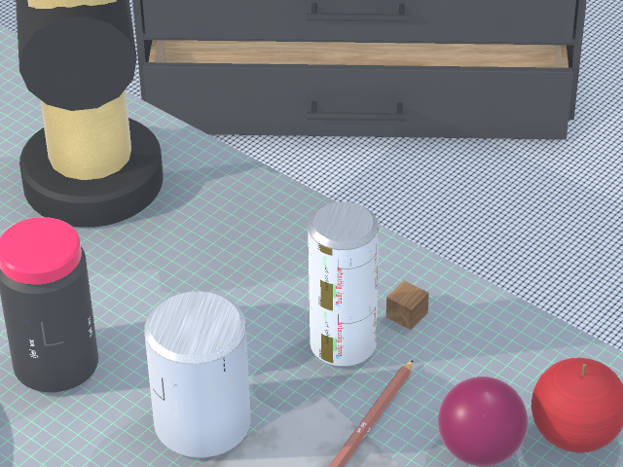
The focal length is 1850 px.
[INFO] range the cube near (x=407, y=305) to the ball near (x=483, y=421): 0.17 m
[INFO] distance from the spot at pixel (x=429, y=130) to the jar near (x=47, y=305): 1.42 m
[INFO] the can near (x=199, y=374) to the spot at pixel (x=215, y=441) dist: 0.08 m
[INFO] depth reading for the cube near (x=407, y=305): 1.48 m
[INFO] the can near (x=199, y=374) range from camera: 1.33 m
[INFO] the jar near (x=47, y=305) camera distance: 1.38 m
